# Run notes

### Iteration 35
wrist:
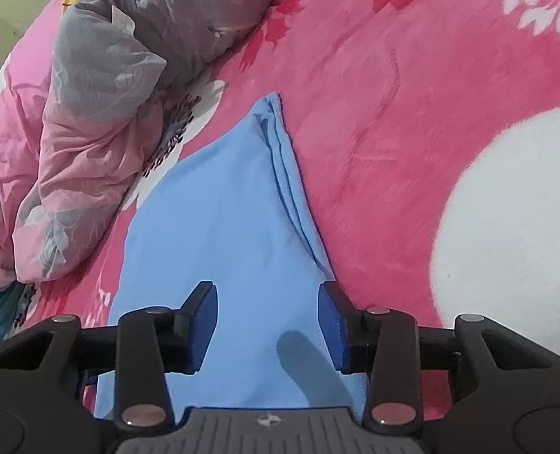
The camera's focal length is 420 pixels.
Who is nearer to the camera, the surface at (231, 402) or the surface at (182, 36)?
The surface at (231, 402) sits closer.
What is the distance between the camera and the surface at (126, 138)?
53.7 centimetres or so.

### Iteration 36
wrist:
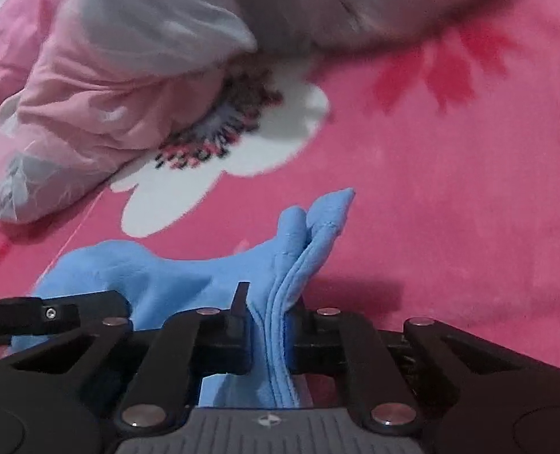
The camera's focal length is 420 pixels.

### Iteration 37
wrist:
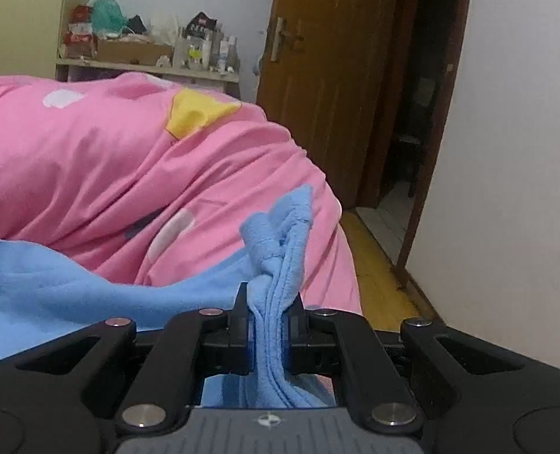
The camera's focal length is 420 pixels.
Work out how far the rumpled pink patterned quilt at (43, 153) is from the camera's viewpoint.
30.8 centimetres from the camera.
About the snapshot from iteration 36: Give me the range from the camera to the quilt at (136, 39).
Roughly 28.2 centimetres.
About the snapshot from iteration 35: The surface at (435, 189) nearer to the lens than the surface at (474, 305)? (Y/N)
N
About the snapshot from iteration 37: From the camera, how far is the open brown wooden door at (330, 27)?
About 179.3 centimetres from the camera.
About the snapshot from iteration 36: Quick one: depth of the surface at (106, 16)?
Somewhere near 27.4 centimetres.
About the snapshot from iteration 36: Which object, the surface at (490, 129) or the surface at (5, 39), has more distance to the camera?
The surface at (5, 39) is the farther one.
